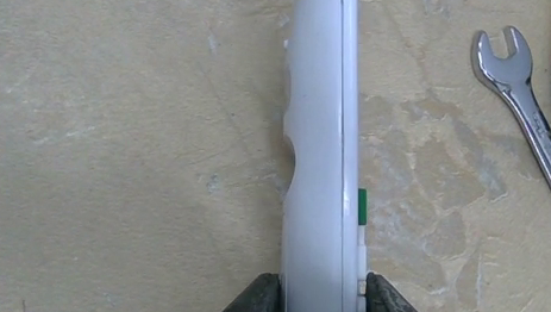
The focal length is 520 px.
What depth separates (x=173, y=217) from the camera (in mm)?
161

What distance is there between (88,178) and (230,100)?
0.159ft

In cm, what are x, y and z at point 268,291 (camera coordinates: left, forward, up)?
(0.2, 12.3, -3.2)

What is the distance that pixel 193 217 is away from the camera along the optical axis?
162 mm

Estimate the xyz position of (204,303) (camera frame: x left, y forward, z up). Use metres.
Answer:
(0.022, 0.159, -0.045)

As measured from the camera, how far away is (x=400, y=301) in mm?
113

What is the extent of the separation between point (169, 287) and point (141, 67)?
0.221ft

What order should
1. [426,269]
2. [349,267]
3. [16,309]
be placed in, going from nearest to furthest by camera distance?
1. [349,267]
2. [16,309]
3. [426,269]

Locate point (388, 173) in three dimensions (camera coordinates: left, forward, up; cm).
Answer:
(-3.9, 17.7, -0.6)

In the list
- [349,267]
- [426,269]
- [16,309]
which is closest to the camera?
[349,267]

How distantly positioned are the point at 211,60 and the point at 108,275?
73 mm

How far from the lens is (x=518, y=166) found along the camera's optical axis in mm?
189

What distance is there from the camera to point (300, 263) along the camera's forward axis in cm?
12.2

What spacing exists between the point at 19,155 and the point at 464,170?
5.69 inches

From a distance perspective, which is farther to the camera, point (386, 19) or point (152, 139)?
point (386, 19)

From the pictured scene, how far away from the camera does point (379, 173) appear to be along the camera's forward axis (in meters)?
0.177

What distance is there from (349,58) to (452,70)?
75 millimetres

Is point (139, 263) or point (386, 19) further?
point (386, 19)

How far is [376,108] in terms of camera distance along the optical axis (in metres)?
0.180

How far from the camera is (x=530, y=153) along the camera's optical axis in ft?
0.626

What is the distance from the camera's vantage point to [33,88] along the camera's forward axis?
0.518ft

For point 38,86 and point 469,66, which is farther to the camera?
point 469,66
